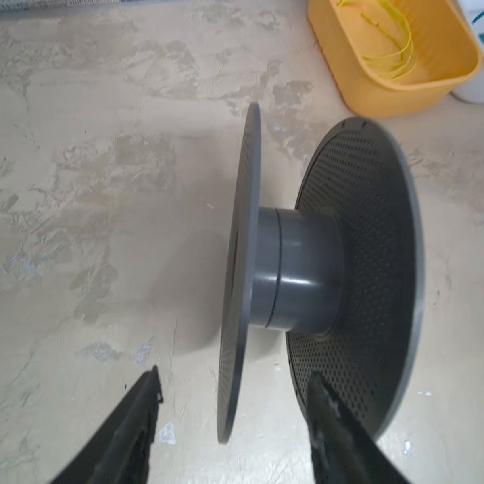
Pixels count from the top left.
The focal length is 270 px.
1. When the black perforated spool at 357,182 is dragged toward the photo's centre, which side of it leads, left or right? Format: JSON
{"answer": "left"}
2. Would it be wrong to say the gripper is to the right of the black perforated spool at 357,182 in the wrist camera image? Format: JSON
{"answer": "yes"}
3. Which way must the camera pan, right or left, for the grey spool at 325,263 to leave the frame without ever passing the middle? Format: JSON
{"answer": "left"}
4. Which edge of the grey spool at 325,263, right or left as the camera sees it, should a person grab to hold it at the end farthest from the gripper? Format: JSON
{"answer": "right"}
